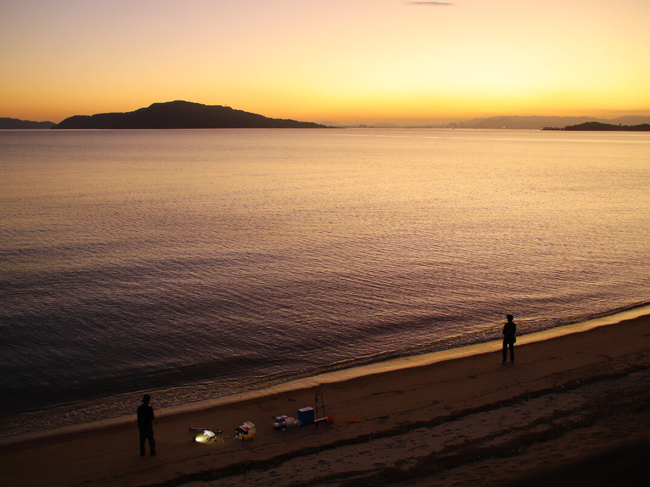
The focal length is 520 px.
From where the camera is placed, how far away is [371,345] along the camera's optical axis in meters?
23.8

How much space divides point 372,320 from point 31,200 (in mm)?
56315

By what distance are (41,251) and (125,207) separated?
23.0 meters

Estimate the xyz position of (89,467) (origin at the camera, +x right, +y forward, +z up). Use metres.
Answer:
(-6.64, 14.53, -6.33)

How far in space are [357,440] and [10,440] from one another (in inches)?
436

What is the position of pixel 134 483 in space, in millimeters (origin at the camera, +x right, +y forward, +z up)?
(-5051, 13635, -6351)

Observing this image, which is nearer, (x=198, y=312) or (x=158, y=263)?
(x=198, y=312)

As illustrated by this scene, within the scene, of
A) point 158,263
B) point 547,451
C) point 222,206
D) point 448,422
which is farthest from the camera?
point 222,206

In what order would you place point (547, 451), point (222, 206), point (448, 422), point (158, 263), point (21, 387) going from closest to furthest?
point (547, 451), point (448, 422), point (21, 387), point (158, 263), point (222, 206)

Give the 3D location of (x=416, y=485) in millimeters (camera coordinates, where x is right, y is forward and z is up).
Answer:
(2188, 12387, -5800)

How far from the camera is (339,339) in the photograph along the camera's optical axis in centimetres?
2449

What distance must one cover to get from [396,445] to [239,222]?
1602 inches

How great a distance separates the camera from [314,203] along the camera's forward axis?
67.6 m

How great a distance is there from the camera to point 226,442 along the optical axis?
15.5 m

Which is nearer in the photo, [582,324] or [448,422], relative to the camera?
[448,422]

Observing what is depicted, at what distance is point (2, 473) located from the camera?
14404mm

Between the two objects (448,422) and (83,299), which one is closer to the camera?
(448,422)

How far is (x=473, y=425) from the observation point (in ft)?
51.5

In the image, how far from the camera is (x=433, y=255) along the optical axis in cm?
4051

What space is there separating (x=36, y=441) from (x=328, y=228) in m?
36.1

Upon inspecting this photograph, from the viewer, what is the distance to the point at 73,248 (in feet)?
136

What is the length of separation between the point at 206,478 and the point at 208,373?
7.86m

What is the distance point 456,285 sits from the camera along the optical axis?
3254 cm
